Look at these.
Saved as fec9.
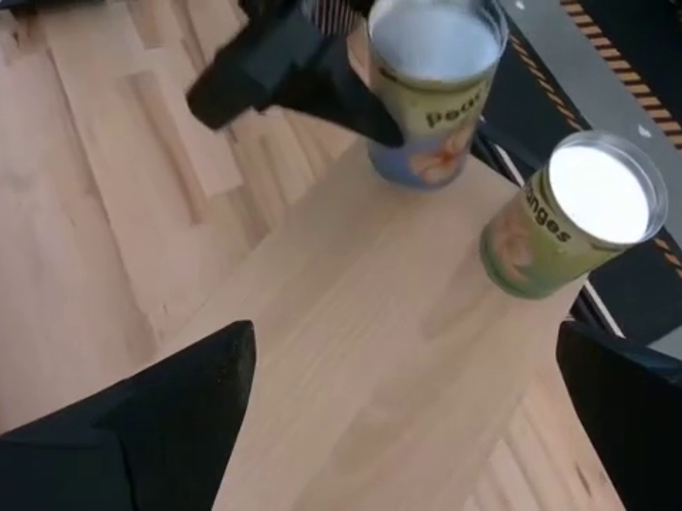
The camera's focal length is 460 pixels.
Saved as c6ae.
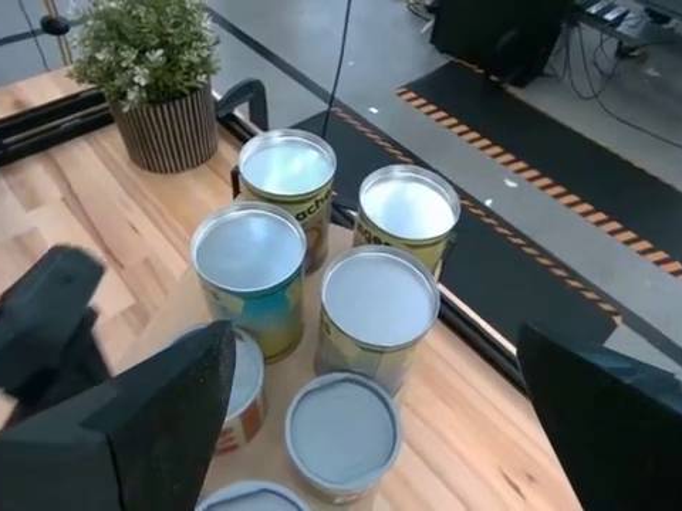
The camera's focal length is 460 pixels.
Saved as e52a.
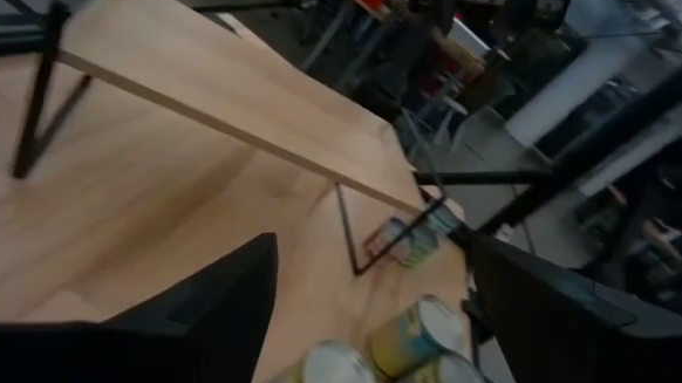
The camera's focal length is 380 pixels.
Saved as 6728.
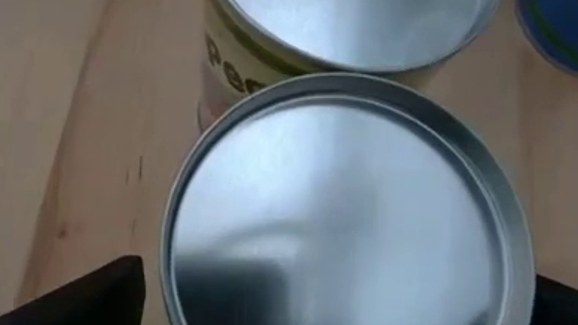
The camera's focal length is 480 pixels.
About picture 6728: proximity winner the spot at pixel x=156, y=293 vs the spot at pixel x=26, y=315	The spot at pixel x=26, y=315.
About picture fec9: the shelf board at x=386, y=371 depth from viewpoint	0.288 m.
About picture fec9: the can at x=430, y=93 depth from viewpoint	0.229 m.
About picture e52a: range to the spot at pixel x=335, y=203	0.639 m.
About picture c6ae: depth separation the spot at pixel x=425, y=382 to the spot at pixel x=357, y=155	1.558 m.
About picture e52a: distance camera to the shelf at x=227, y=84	0.390 m.
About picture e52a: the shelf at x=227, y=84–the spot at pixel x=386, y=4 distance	2.950 m.
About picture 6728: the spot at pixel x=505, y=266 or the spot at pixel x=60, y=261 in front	The spot at pixel x=505, y=266.
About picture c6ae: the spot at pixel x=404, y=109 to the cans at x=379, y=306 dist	2.188 m.
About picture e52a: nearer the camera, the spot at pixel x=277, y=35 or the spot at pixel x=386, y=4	The spot at pixel x=386, y=4.
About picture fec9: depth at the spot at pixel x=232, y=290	0.298 m.
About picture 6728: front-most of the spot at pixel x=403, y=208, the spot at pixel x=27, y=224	The spot at pixel x=403, y=208.
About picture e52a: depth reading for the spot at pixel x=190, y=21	0.429 m.
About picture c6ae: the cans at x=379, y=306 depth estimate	0.261 m.
